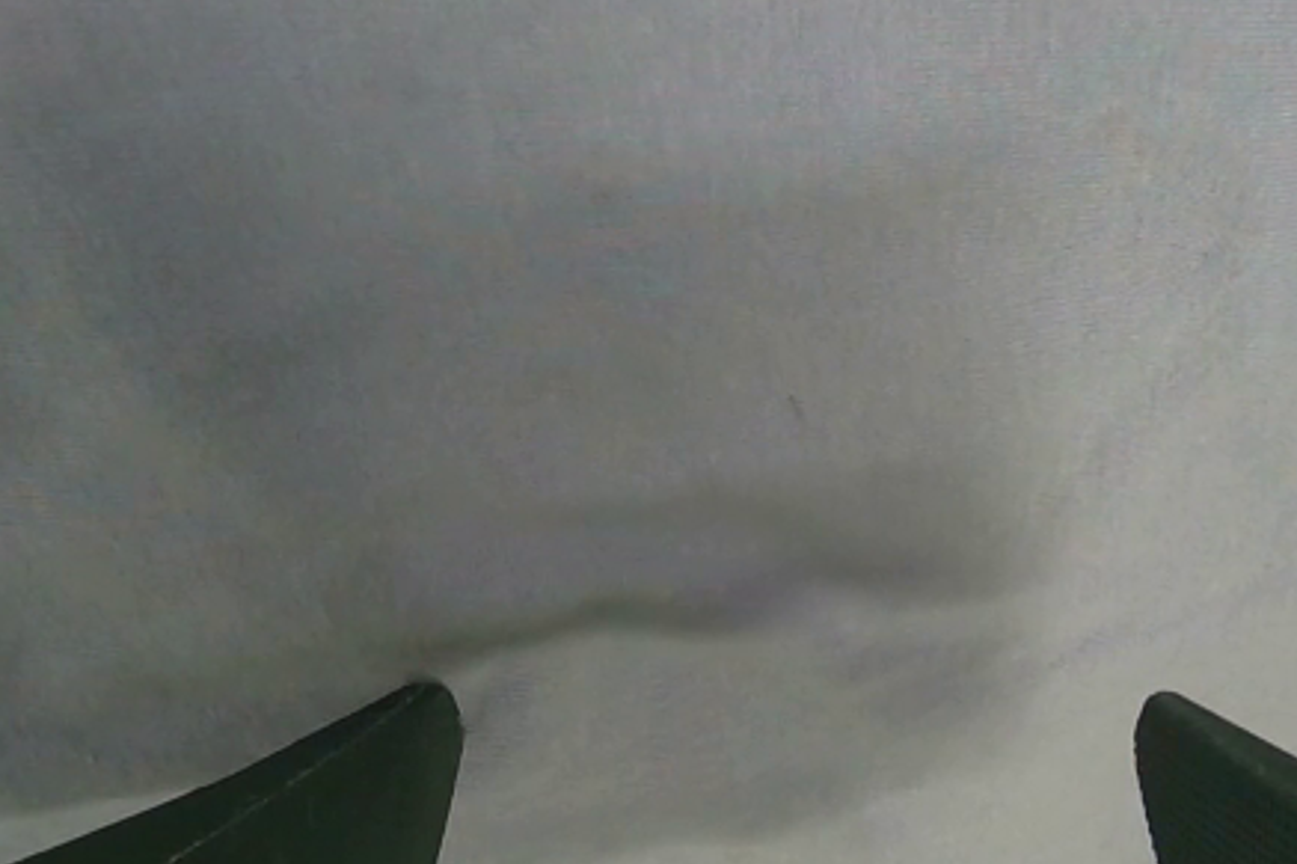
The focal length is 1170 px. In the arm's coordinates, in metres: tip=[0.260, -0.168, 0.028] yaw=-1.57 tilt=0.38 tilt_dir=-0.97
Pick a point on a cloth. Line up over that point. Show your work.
Cloth: pixel (805, 322)
Where the gripper would land: (762, 654)
Error right in the picture ≈ 0.006 m
Error up in the picture ≈ 0.049 m
Picture right, in the arm's axes = (cos(yaw), sin(yaw)) = (cos(-1.57), sin(-1.57)) = (0.001, -1.000)
Picture up, in the arm's axes = (-sin(yaw), cos(yaw)) = (1.000, 0.001)
Move = error right * picture right + error up * picture up = 0.006 * (0.001, -1.000) + 0.049 * (1.000, 0.001) = (0.049, -0.006) m
New position = tip + move = (0.260, -0.168) + (0.049, -0.006) = (0.309, -0.174) m
Length of the move = sqrt(0.049^2 + (-0.006)^2) = 0.049 m
Lined up already (within 0.02 m)? 0.049 >= 0.02, so no
